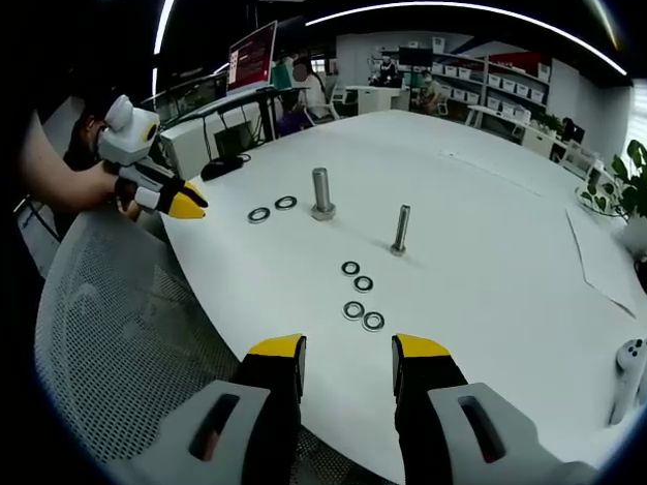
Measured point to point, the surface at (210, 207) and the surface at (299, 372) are 366mm apart.
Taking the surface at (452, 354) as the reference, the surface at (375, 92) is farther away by 2565mm.
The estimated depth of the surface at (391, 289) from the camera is 204mm.
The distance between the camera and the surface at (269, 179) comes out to 416mm.
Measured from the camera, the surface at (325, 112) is 2082mm away.
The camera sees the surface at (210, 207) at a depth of 365mm.
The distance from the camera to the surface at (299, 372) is 84mm.
